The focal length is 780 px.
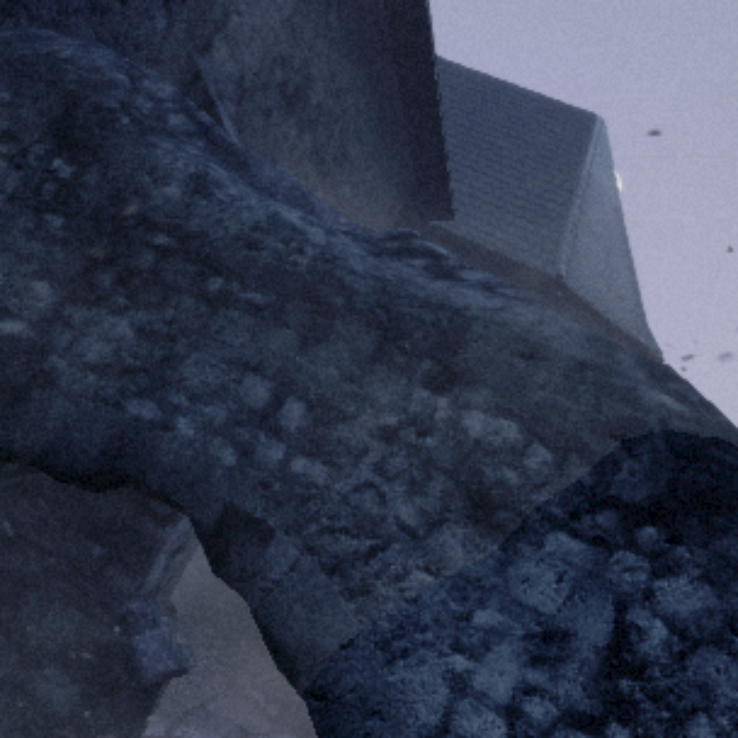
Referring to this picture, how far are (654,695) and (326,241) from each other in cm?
151

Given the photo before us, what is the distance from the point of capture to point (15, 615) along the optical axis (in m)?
3.77

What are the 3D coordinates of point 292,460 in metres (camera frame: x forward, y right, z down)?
(2.16, -0.22, 0.25)

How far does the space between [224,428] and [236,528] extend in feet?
0.92

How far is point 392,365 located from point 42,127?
5.14 feet

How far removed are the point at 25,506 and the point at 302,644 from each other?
7.90 ft

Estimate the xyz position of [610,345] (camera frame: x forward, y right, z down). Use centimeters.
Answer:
(220, 67, -7)

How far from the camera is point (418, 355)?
2.18 metres

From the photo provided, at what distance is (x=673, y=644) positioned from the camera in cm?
187

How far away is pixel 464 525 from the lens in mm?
2034

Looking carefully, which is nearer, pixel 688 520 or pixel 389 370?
pixel 688 520

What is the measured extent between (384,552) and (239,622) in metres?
8.79

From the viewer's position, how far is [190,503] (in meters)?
2.19

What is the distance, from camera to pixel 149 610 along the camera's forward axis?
3964 mm

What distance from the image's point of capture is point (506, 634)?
6.37 feet

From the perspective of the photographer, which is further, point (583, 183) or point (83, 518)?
point (583, 183)

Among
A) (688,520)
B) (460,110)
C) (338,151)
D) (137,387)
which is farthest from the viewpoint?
(460,110)

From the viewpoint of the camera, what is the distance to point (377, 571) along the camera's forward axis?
6.67 feet

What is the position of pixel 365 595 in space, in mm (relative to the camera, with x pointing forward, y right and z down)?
(2021, -14, 577)

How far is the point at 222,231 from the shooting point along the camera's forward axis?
7.89 feet

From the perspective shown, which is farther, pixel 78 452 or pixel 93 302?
pixel 93 302

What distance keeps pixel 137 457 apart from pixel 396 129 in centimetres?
772

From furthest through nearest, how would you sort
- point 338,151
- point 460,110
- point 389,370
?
point 460,110, point 338,151, point 389,370
